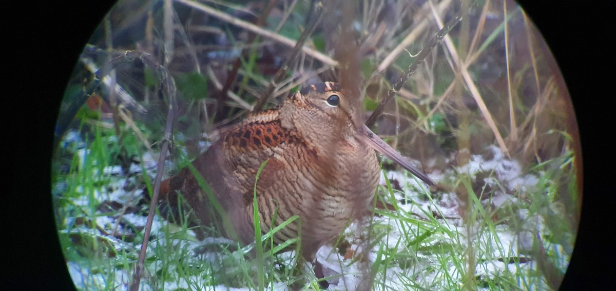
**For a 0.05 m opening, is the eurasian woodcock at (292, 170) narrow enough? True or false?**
false

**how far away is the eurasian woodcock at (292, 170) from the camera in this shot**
The camera is 48.8 cm from the eurasian woodcock at (292, 170).

